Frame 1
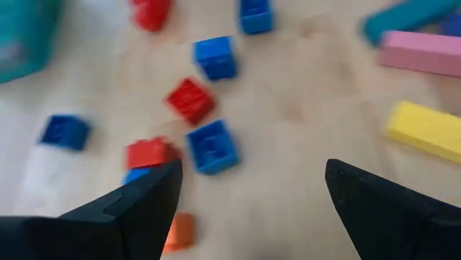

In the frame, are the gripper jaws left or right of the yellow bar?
left
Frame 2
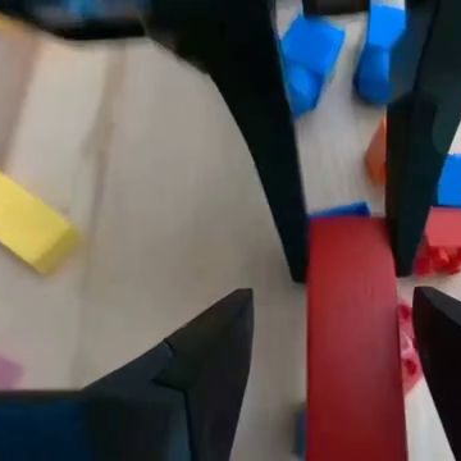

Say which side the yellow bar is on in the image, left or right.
left
